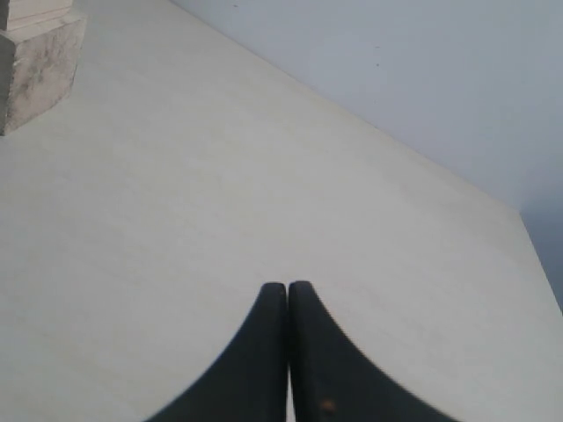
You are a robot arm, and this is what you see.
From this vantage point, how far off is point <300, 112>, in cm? about 57.2 cm
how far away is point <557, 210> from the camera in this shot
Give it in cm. about 68.9 cm
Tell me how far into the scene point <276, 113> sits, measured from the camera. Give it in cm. about 53.7 cm
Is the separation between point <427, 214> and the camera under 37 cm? no
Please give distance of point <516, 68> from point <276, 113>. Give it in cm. about 31.7 cm
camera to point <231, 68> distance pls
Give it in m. about 0.560 m
